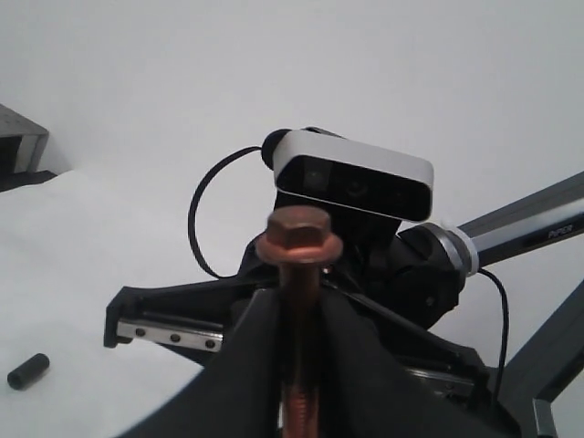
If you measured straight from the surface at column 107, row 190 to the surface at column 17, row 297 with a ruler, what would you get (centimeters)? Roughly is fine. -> 36
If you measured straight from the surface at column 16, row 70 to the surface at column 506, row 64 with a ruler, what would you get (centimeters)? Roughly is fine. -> 82
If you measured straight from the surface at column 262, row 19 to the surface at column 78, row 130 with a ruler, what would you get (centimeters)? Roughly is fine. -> 38
